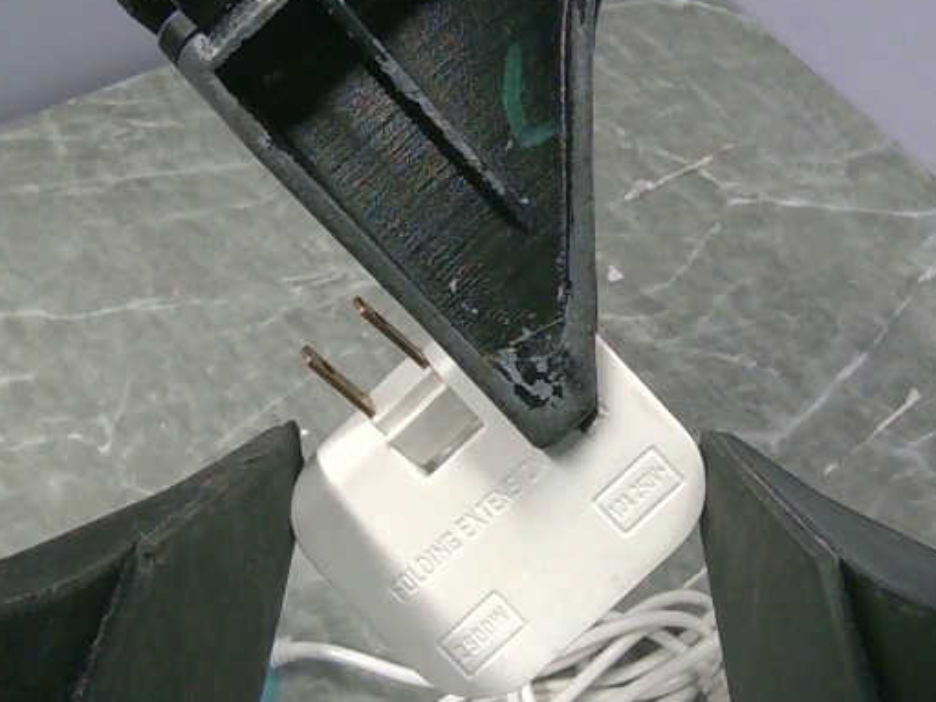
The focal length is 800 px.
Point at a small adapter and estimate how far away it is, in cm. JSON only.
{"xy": [480, 537], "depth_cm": 13.8}
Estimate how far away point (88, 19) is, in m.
0.537
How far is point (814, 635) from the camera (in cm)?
9.2
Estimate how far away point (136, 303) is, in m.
0.481
